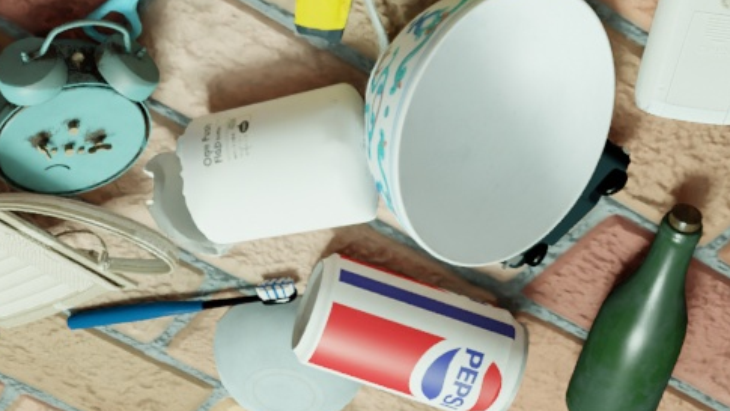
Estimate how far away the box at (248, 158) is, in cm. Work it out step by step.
Edges: (151, 200), (367, 152)
Real size across the line of sight ~ 12.3 cm
Size in the image = sqrt((367 - 151)**2 + (200 - 152)**2) = 221 px
Focal length ~ 1380 px
Distance = focal length * real size / size in the image = 1380 * 12.3 / 221 = 76.8 cm
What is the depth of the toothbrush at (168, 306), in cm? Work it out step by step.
Edges: (65, 323), (297, 287)
Real size across the line of sight ~ 15.3 cm
Size in the image = sqrt((297 - 65)**2 + (323 - 287)**2) = 235 px
Distance = focal length * real size / size in the image = 1380 * 15.3 / 235 = 89.8 cm
